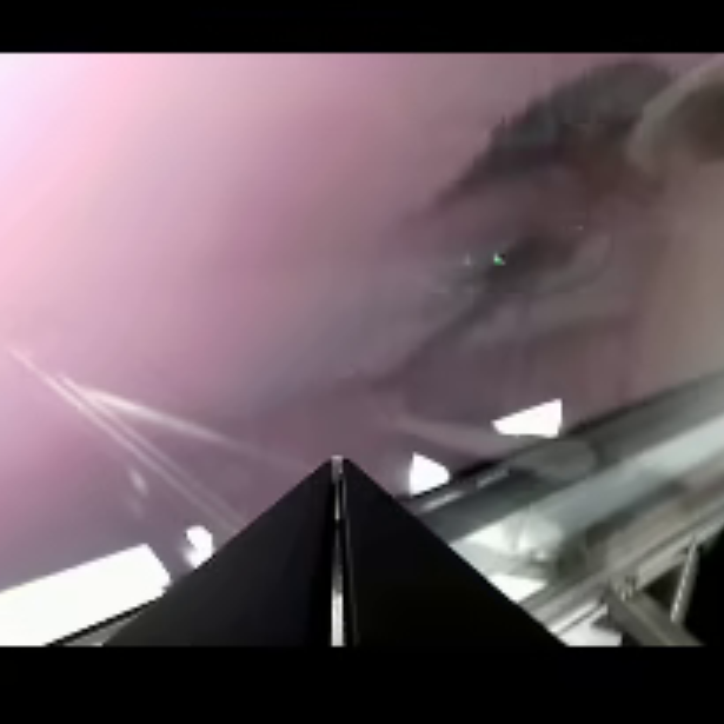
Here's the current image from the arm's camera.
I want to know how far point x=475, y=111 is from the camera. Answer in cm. 36.8 cm.
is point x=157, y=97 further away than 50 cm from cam No.
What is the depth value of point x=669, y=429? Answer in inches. 24.4 in.
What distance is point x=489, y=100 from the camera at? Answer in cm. 37.1 cm.
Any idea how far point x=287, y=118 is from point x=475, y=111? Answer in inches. 3.9 in.
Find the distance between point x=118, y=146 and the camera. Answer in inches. 10.5 in.
